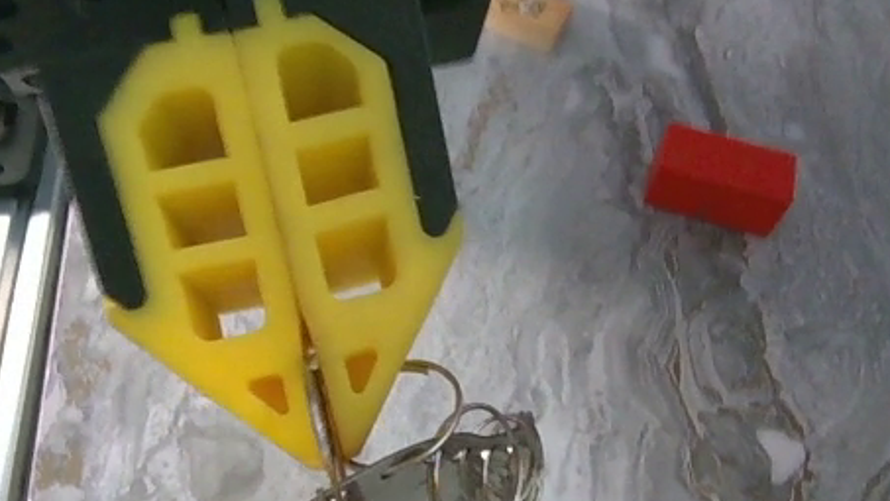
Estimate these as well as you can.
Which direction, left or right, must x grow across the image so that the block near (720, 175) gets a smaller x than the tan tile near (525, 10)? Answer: left
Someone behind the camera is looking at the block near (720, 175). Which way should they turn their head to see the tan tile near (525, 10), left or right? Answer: left
